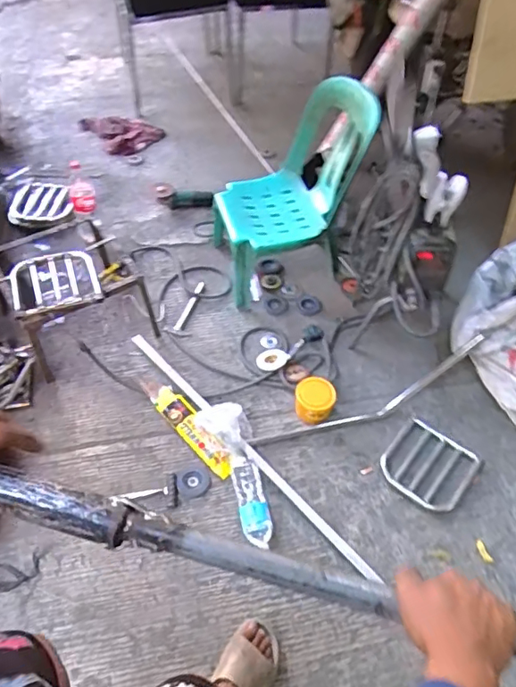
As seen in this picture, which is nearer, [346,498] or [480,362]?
[346,498]

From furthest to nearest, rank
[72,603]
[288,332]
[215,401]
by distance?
[288,332] → [215,401] → [72,603]

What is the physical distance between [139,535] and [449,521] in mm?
1172

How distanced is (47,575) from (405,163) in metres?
1.48

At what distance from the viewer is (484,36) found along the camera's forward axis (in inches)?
61.17

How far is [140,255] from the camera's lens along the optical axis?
212.4 cm

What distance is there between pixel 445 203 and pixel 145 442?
1.10 m

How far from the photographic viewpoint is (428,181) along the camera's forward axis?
1.47 meters

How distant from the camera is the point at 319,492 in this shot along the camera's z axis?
1.55 meters

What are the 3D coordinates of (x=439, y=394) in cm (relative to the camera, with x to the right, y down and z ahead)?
(58.0, 16.4, 172.3)

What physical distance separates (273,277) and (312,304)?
0.644 feet

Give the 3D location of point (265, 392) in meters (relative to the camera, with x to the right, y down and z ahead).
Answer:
(0.024, 0.156, 1.733)

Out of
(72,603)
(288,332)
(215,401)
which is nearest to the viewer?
(72,603)

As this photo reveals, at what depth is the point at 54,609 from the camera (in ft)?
4.41

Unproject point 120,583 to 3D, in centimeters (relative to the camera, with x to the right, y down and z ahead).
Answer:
(-35.5, 61.9, 139.0)

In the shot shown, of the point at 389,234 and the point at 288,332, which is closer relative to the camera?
the point at 389,234

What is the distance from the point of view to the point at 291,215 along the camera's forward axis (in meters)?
1.91

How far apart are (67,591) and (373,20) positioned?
218.9cm

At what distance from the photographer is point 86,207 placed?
81.29 inches

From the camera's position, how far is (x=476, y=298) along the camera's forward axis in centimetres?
178.9

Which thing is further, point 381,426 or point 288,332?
point 288,332

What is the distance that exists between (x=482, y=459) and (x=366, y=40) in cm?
166.3

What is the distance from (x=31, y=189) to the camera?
7.485 ft
